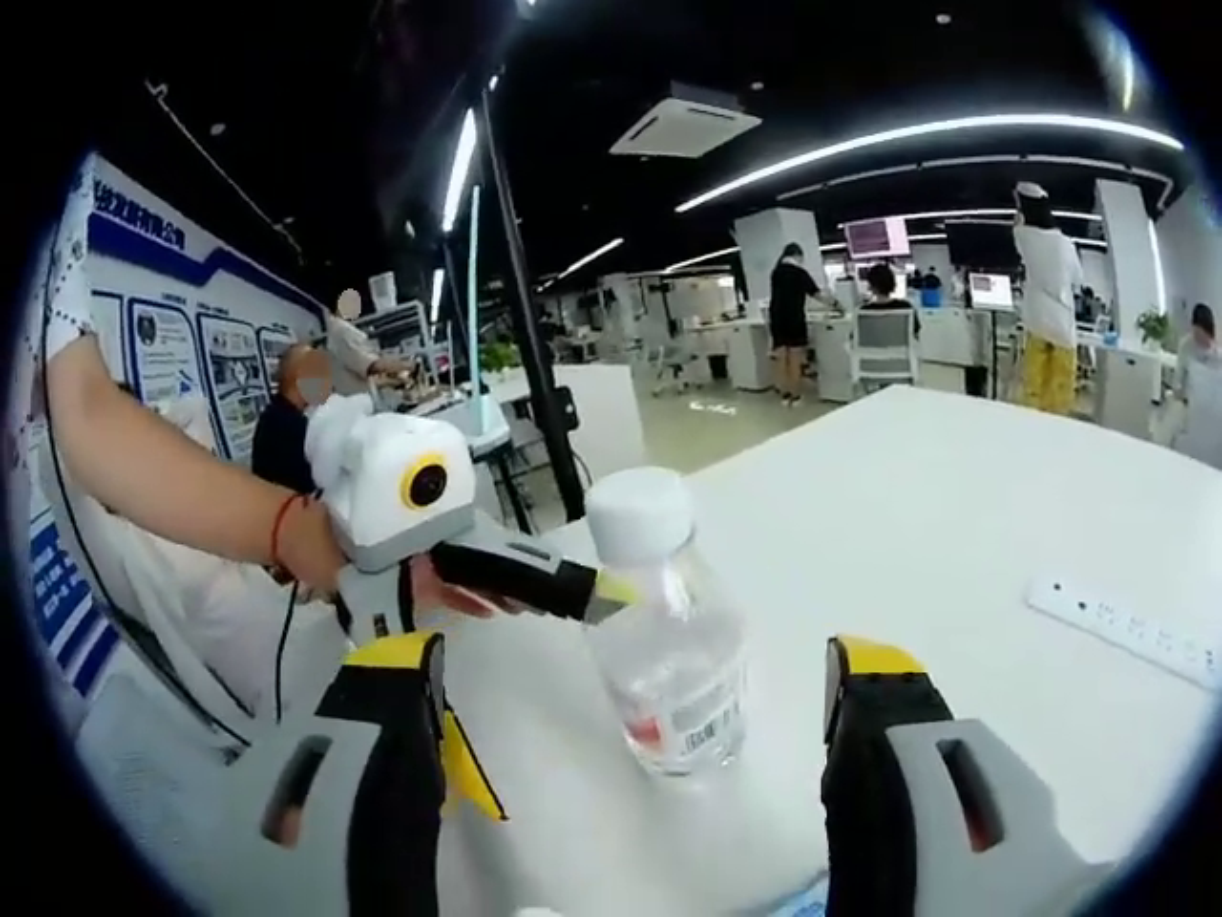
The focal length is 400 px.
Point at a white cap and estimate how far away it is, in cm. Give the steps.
Location: (638, 511)
Edge pixels: (589, 527), (692, 506)
Apparent size = √((692 - 589)² + (527 - 506)²) = 105 px
True size ≈ 3.1 cm
Depth = focal length · true size / apparent size = 400 · 3.1 / 105 = 11.8 cm
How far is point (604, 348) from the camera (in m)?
5.222
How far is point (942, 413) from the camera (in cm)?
57.9
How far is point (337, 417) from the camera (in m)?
0.157
